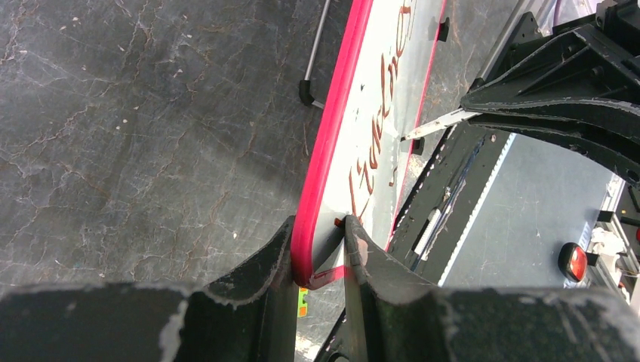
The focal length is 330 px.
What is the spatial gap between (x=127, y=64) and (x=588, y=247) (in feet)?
2.946

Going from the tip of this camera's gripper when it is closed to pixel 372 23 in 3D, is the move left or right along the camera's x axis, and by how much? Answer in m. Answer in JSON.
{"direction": "right", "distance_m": 0.019}

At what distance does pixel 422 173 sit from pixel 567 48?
238mm

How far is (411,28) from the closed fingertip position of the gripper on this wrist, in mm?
142

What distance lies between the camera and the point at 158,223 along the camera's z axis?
27.1 centimetres

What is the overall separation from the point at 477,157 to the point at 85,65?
480 mm

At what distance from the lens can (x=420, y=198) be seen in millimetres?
434

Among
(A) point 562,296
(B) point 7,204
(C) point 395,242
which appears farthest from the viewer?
(C) point 395,242

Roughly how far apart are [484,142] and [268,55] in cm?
35.5

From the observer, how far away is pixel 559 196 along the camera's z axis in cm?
63.8

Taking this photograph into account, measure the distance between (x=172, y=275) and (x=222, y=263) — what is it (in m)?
0.043

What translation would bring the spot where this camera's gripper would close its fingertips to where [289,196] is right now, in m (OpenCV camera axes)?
(-0.034, -0.004, 0.184)

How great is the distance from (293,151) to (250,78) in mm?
81

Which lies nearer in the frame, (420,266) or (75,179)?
(75,179)

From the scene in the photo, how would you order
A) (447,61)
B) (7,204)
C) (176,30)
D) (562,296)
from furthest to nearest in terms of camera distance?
1. (447,61)
2. (176,30)
3. (7,204)
4. (562,296)

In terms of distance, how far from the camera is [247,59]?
0.997ft

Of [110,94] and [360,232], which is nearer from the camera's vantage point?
[360,232]

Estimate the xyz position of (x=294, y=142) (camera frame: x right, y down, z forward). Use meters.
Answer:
(-0.031, -0.041, 0.334)

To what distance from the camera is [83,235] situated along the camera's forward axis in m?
0.245

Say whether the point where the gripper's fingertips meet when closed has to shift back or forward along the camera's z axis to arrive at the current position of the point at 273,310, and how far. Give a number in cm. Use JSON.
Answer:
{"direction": "back", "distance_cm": 7.5}

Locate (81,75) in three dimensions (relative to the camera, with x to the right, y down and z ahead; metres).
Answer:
(-0.181, -0.079, 0.240)

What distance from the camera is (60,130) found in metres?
0.235

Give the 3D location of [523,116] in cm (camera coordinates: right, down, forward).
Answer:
(13.3, -4.4, 21.8)

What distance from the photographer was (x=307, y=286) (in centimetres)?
11.9

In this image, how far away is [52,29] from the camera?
0.230 meters

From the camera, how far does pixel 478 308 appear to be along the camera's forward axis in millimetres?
33

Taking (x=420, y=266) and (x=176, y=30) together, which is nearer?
(x=176, y=30)
